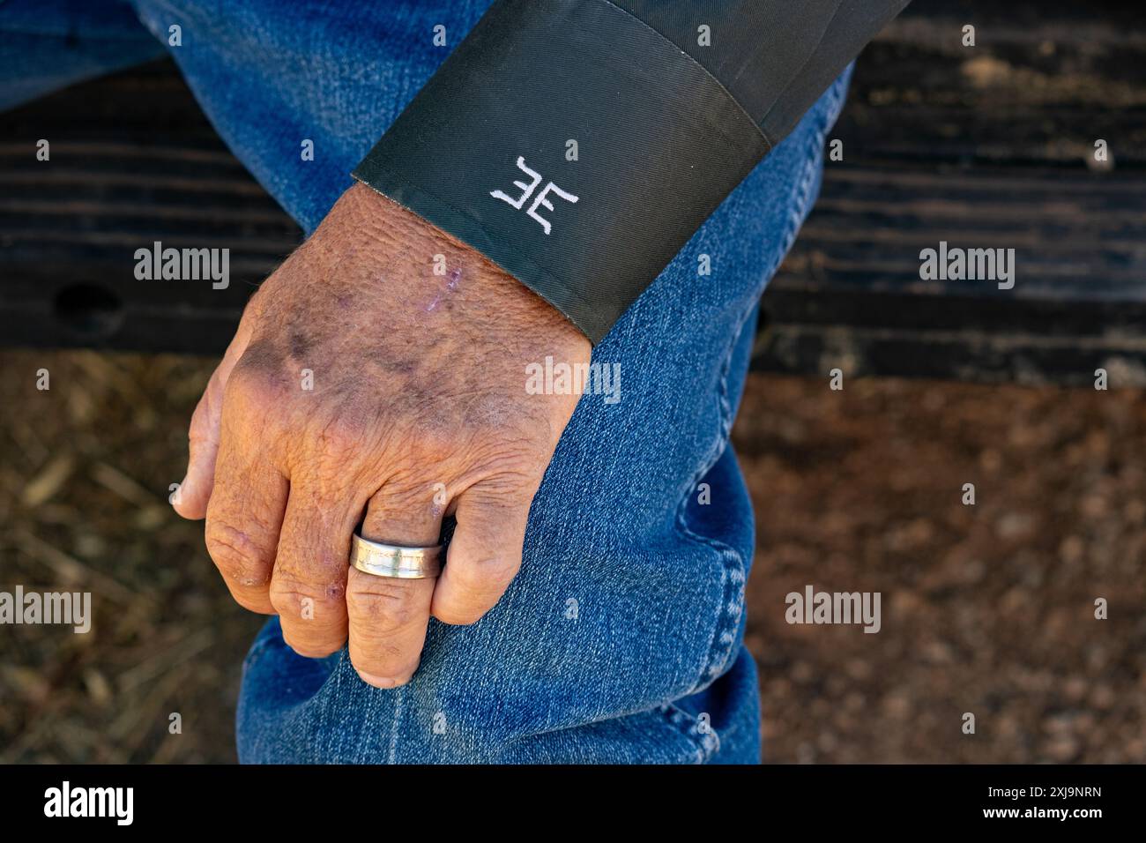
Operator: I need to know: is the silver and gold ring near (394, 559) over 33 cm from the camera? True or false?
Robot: true
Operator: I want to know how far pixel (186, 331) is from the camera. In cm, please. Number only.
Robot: 61
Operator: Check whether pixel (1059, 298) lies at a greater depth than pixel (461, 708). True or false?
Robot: true
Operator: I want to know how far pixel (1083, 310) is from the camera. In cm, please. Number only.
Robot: 59
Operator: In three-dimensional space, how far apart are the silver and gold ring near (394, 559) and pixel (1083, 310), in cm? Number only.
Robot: 29
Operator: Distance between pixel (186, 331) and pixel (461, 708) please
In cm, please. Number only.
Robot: 22
